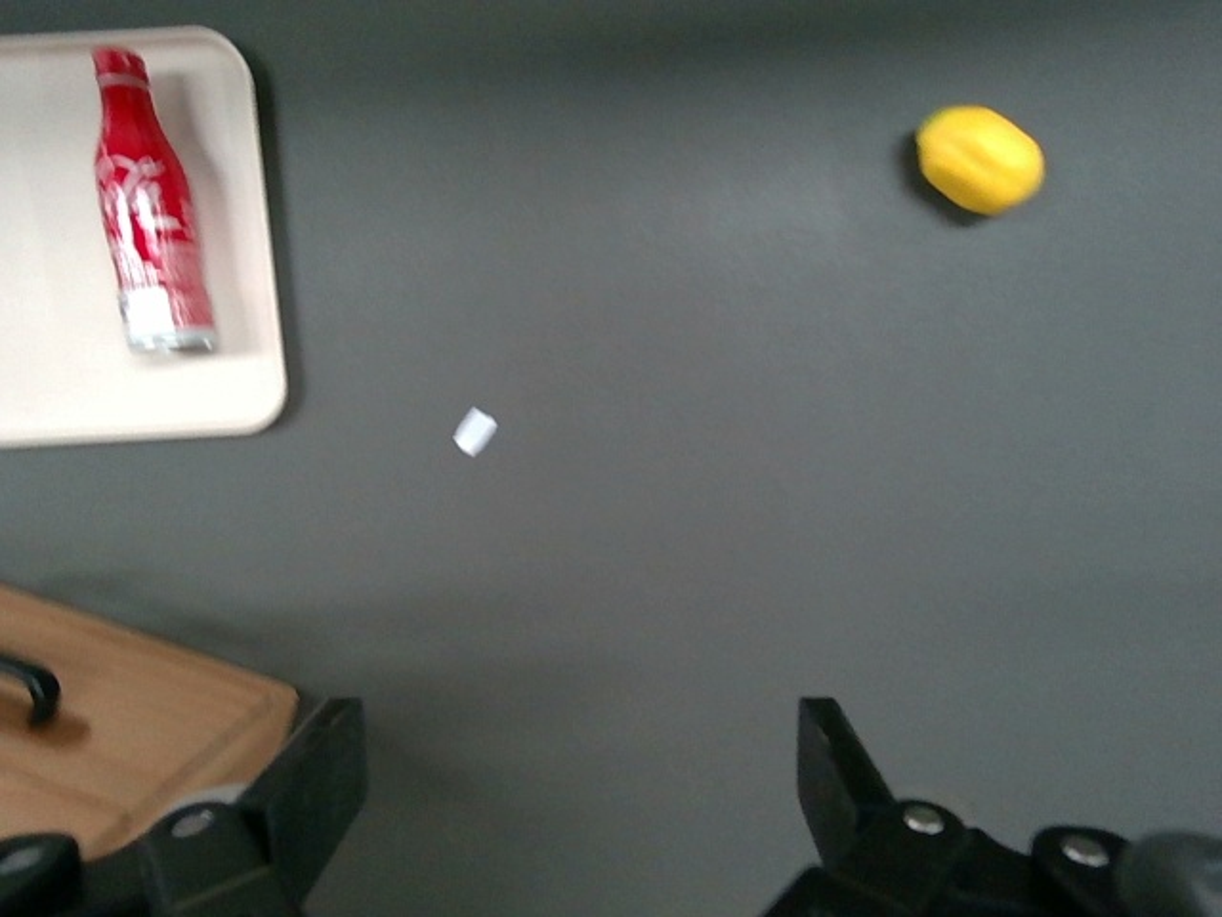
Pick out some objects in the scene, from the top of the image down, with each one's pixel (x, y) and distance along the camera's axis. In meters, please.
- yellow lemon: [974, 155]; 0.467 m
- red bottle: [149, 226]; 0.470 m
- white tray: [67, 373]; 0.522 m
- small white block: [476, 428]; 0.527 m

